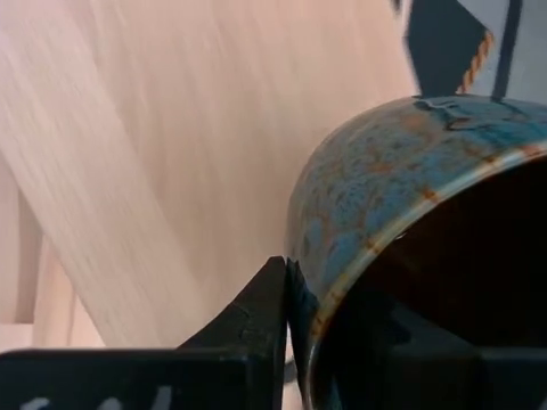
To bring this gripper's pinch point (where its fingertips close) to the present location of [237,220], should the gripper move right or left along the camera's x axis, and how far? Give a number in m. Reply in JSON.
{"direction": "left", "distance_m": 0.028}

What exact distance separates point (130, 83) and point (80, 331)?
0.231 metres

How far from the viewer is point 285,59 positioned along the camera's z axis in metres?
0.181

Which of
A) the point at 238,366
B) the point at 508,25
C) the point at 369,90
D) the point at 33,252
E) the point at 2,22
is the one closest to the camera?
the point at 238,366

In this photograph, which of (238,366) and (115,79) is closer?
(238,366)

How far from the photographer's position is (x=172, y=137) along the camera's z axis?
0.168 m

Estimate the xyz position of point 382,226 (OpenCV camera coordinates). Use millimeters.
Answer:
(21, 4, 70)

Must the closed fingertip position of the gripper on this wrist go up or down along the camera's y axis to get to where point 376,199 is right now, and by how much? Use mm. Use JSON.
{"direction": "up", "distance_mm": 20}

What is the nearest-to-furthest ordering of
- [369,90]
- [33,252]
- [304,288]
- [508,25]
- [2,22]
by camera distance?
1. [304,288]
2. [2,22]
3. [369,90]
4. [33,252]
5. [508,25]

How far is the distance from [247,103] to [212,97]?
1.7 centimetres

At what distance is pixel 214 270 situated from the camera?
18.2cm

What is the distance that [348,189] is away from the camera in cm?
9.0

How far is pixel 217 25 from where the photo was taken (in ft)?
0.552

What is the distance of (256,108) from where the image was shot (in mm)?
179

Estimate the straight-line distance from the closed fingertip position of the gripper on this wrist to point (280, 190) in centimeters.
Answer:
8.3

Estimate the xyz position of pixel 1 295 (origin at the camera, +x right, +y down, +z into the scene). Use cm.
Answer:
(-20.8, 7.0, 27.9)

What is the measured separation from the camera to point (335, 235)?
8.1 centimetres

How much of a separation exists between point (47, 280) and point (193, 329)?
0.174m

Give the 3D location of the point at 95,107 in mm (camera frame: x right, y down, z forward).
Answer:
(-76, -42, 157)

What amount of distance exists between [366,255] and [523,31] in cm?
178.8

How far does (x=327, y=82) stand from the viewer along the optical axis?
7.47 inches

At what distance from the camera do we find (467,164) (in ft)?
0.224

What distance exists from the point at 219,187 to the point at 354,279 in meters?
0.118

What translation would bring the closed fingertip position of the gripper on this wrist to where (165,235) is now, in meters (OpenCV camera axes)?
(-0.060, -0.005, 0.064)

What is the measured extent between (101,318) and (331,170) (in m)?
0.130

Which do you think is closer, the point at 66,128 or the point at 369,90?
the point at 66,128

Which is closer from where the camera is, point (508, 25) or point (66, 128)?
point (66, 128)
